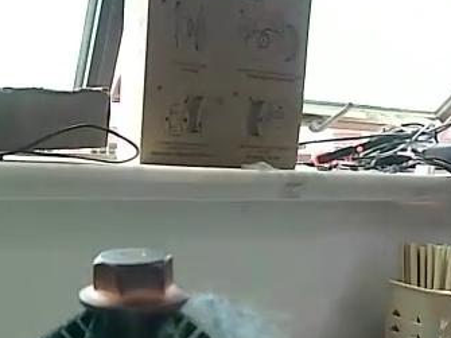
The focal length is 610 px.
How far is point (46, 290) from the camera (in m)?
0.507
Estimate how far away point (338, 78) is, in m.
1.373
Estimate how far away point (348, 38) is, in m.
1.308
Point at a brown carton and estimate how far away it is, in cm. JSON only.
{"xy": [212, 68], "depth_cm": 60.3}
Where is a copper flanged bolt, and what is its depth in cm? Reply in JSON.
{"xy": [133, 278], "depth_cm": 11.6}
